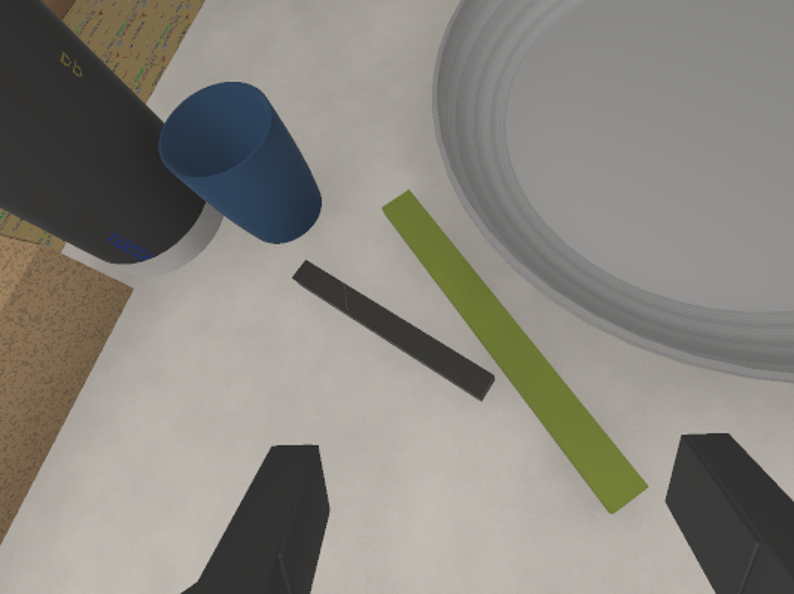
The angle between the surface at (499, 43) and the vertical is 61 deg.
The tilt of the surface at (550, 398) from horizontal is 0 deg.
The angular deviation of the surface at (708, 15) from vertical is 90 deg.
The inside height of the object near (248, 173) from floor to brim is 0.06 m.
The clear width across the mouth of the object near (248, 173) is 0.05 m.
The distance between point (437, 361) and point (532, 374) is 0.04 m.
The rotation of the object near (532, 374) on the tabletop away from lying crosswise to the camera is 58 deg.
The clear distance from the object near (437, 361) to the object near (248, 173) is 0.02 m.
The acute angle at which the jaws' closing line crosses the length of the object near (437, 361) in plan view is 35 deg.
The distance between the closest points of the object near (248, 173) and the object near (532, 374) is 0.03 m.
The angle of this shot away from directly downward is 25 deg.
